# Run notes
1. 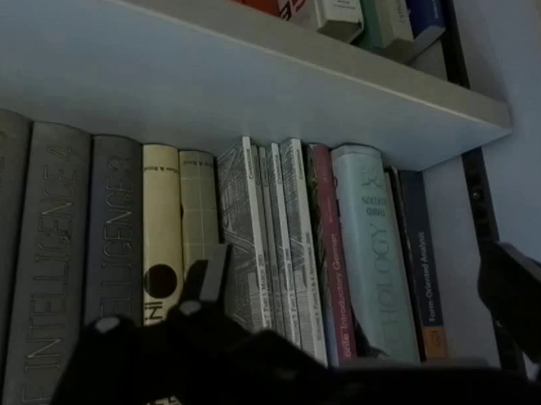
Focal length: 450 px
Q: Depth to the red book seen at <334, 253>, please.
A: 32.2 cm.
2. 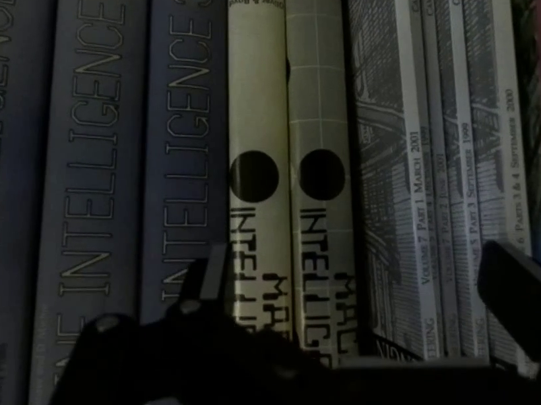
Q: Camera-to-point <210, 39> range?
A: 20.5 cm.
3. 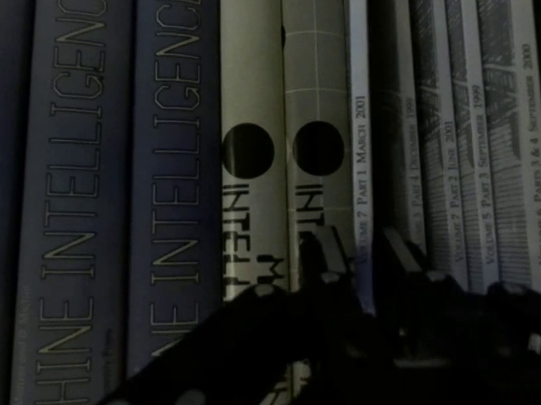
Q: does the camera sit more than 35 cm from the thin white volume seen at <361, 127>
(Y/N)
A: N.
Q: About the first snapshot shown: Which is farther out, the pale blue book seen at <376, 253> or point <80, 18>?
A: The pale blue book seen at <376, 253>.
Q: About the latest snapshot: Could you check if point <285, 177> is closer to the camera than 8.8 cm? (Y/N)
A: N.
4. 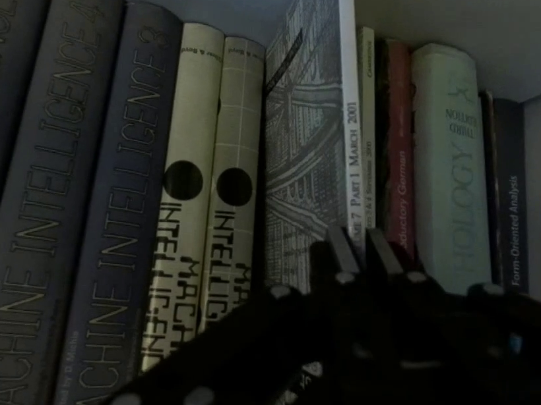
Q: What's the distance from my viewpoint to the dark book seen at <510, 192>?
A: 30.5 cm.
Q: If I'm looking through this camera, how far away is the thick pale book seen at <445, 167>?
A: 25.3 cm.
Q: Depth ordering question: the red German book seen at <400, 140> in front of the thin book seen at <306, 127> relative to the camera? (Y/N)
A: N.
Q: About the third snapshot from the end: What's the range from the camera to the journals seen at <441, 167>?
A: 18.1 cm.
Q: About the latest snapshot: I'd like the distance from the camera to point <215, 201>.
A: 26.4 cm.
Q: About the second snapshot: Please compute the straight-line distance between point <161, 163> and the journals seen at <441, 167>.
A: 11.6 cm.
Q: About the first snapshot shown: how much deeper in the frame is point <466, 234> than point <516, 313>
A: 23.1 cm.
